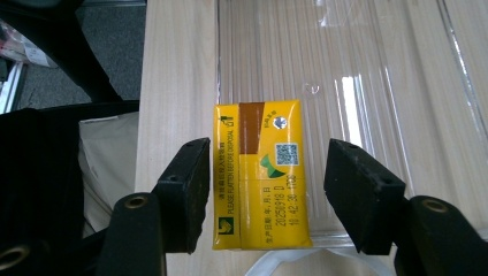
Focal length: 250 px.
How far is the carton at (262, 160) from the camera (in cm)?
10.4
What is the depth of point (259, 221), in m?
0.099
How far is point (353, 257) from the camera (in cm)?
19.2
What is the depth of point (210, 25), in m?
0.262
